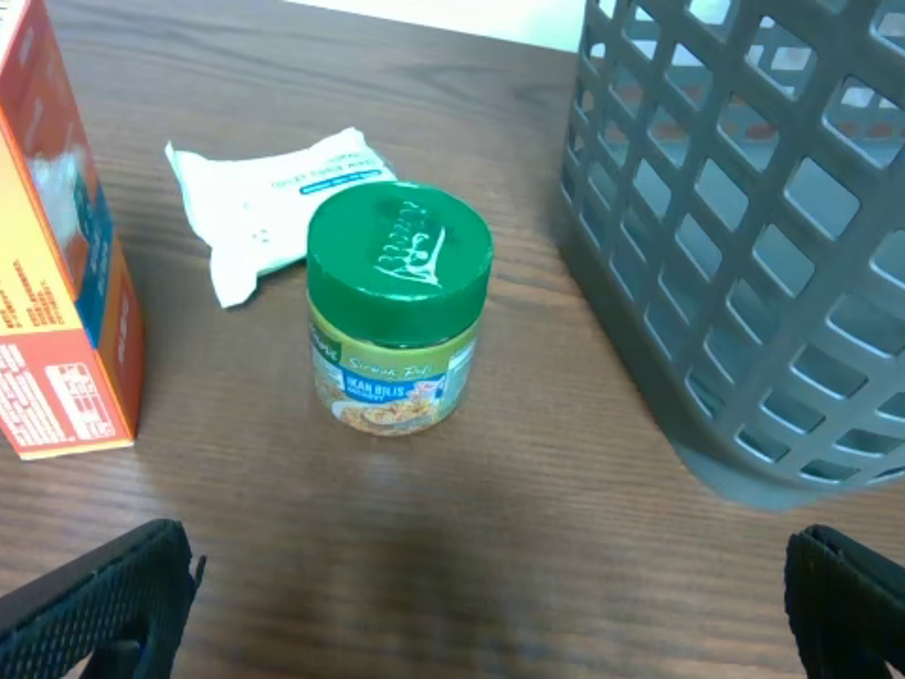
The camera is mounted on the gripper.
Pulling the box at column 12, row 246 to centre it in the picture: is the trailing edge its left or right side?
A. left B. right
A
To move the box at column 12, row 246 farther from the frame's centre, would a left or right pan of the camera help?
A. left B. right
B
